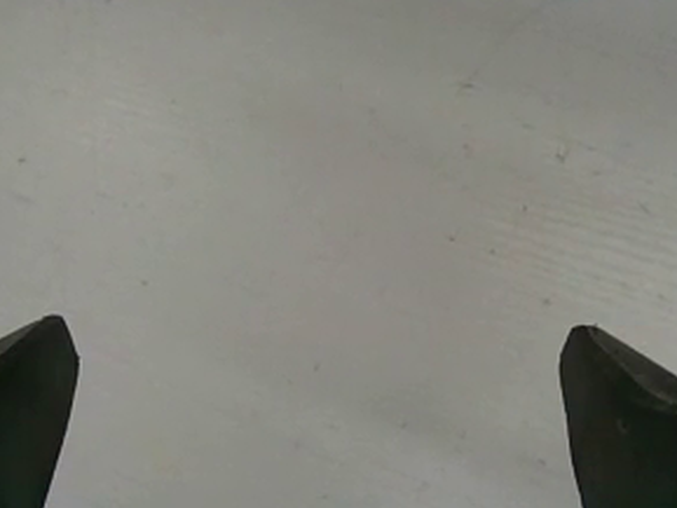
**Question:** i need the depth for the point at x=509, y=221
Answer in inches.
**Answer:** approx. 11.8 inches

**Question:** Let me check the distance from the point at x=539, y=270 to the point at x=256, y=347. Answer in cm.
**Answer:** approx. 9.9 centimetres

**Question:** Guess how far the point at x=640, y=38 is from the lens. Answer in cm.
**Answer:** approx. 29.6 centimetres

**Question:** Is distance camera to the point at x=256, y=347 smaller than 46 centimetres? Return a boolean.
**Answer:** true

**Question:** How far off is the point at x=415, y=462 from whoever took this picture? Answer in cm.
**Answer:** approx. 29.5 centimetres

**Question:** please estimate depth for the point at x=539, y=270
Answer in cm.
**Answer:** approx. 29.4 centimetres

